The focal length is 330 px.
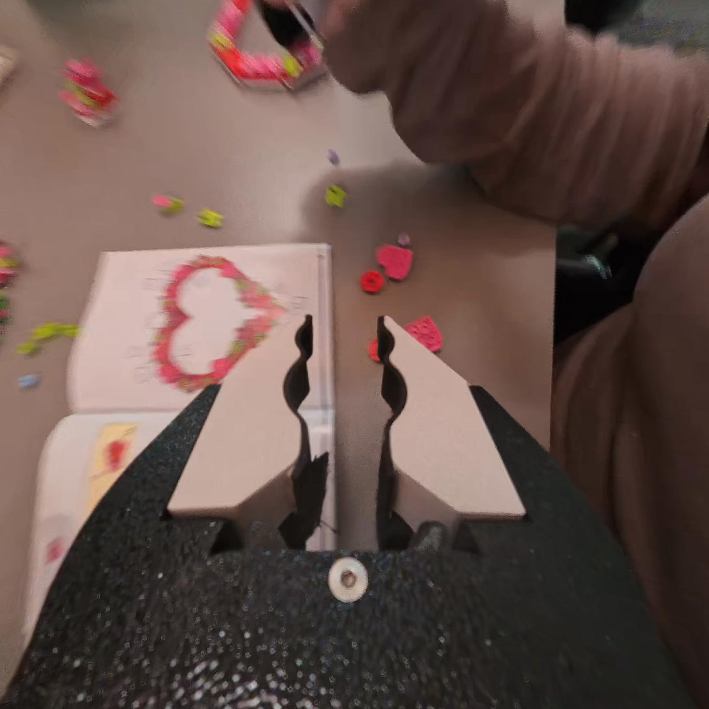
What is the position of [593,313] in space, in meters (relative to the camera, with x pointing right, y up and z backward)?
(0.246, 0.043, -0.347)

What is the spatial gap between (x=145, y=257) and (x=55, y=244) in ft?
0.238

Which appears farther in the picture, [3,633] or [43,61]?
[43,61]

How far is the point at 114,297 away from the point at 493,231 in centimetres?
28.3

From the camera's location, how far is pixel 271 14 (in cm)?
18.4

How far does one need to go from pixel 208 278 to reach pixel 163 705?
0.235 m

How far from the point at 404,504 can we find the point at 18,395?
10.86 inches

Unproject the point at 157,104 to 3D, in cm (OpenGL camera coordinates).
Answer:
(-17.4, 22.0, -28.1)

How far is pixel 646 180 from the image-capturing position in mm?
221

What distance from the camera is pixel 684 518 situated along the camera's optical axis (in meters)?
0.157

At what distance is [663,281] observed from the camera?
0.593ft

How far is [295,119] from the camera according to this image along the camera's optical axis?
0.277 m

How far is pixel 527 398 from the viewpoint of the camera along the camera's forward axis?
0.217 metres

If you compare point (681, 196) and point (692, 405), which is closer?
point (692, 405)

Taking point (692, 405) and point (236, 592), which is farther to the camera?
point (692, 405)

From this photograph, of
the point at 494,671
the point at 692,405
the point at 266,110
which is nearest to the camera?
the point at 494,671

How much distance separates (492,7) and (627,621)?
0.828 feet

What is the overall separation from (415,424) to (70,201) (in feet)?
1.077

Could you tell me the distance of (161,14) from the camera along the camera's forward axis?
0.310 m

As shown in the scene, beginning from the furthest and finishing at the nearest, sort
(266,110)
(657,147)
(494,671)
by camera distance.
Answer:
(266,110) → (657,147) → (494,671)

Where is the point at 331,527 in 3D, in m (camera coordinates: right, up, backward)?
(-0.013, -0.098, -0.185)

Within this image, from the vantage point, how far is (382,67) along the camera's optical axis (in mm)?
185

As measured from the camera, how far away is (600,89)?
20.0 cm
